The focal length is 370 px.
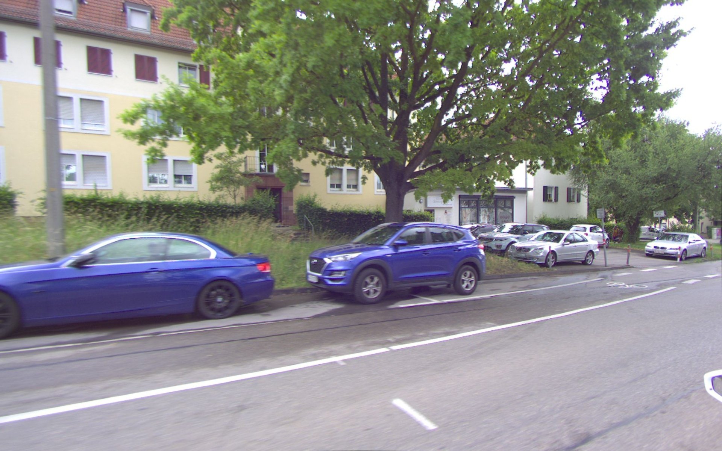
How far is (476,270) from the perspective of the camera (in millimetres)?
8969

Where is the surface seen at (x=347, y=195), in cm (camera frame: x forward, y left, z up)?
(2673, 119, 227)

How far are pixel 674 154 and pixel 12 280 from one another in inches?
1242

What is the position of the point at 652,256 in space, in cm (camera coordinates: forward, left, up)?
(2110, -1644, -154)

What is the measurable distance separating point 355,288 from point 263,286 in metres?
1.81

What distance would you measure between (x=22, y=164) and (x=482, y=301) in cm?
2228

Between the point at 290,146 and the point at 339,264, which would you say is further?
the point at 290,146

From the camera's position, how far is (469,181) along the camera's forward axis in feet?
46.4

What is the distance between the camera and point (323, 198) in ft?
84.8

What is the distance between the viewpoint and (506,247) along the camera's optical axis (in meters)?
13.5

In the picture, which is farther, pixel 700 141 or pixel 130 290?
pixel 700 141

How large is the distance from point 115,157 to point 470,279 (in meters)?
20.0

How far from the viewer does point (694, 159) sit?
77.6ft

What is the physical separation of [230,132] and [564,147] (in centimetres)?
1240

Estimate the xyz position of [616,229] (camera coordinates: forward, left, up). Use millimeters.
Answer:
(33988, -23251, -132)

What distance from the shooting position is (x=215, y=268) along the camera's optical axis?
19.5ft

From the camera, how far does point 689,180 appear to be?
930 inches

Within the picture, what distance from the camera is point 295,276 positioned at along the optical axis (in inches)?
370

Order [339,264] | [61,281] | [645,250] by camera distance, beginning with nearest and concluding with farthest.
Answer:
[61,281] < [339,264] < [645,250]

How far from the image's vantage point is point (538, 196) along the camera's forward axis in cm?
3267

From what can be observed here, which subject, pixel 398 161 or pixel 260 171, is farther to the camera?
pixel 260 171

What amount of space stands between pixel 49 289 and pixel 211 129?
5.69 meters

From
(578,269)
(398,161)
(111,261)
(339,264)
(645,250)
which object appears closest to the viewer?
(111,261)
